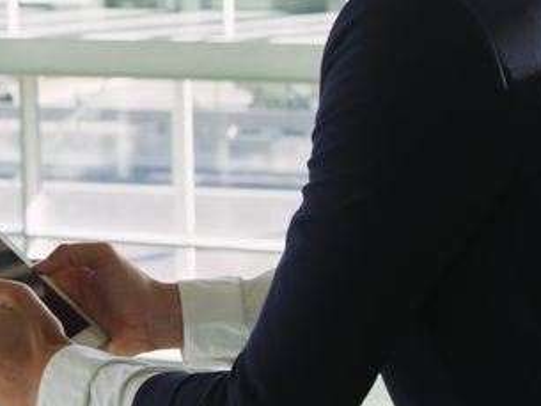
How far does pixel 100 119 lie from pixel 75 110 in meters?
0.21

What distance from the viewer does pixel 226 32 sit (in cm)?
1327

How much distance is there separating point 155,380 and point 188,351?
0.45m

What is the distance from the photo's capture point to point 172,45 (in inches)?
521

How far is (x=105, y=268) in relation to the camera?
2.23 m

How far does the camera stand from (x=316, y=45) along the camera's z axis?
12.7m

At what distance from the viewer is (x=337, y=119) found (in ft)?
5.11

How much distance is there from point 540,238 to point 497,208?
0.14 feet

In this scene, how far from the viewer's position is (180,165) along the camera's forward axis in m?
15.4

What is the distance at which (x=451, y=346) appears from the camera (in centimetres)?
162

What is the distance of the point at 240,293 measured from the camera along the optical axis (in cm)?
220

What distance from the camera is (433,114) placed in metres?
1.54

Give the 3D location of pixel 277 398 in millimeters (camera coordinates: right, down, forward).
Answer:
(5, 150, 1590)

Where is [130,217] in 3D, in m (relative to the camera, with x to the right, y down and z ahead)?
(-1.06, 0.11, 15.58)

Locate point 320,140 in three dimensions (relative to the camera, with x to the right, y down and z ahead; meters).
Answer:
(0.04, -0.05, 1.57)

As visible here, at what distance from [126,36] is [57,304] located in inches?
444
